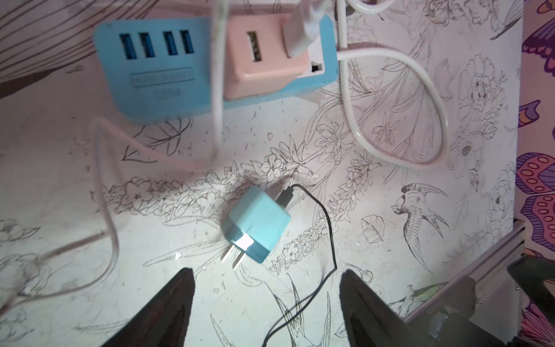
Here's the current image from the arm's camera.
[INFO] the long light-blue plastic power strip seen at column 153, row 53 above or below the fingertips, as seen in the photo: above
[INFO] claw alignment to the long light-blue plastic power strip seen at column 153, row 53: left: 0.07 m and up: 0.09 m
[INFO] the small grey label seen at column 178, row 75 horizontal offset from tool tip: left: 0.05 m
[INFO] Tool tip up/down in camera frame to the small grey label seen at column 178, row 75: up
